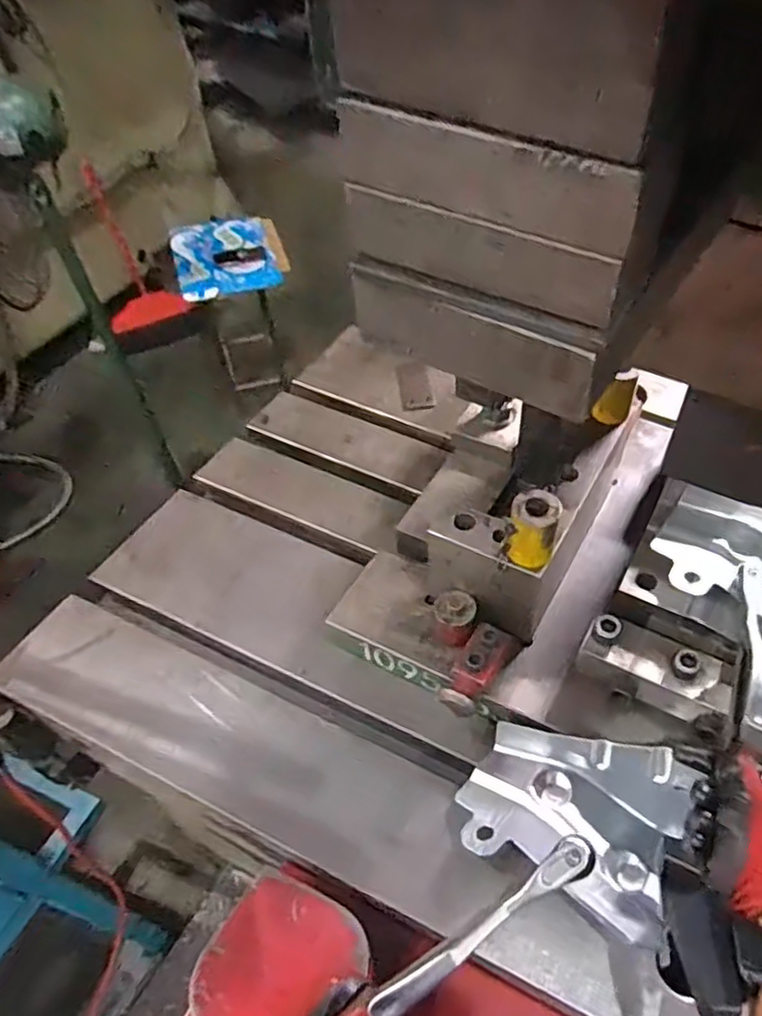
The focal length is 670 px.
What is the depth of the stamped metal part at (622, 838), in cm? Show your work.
Edges: (457, 791), (675, 845)
Actual span ≈ 19.3 cm
Span in pixels = √((675 − 457)² + (845 − 791)²) = 225 px
Distance from the camera = focal length × actual span ÷ span in pixels = 670 × 19.3 ÷ 225 = 57.5 cm
